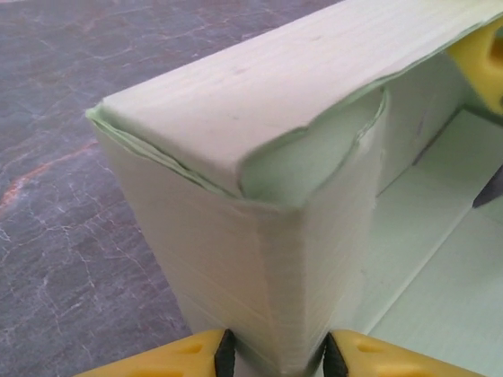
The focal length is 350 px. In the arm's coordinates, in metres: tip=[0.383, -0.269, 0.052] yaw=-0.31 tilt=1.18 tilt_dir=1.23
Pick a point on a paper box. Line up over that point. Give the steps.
Paper box: at (261, 108)
Where the gripper would land: (279, 346)
Error right in the image ≈ -0.006 m
Error up in the image ≈ 0.016 m
Image right, in the arm's axes = (cos(yaw), sin(yaw)) = (cos(-0.31), sin(-0.31)) = (0.952, -0.305)
Image up, in the arm's axes = (-sin(yaw), cos(yaw)) = (0.305, 0.952)
Move = error right × image right + error up × image up = -0.006 × (0.952, -0.305) + 0.016 × (0.305, 0.952) = (-0.001, 0.017) m
Goal = tip + move = (0.383, -0.269) + (-0.001, 0.017) = (0.382, -0.252) m
Distance to move = √((-0.001)² + 0.017²) = 0.017 m
Lined up before moving (within 0.02 m)? 0.017 < 0.02, so yes
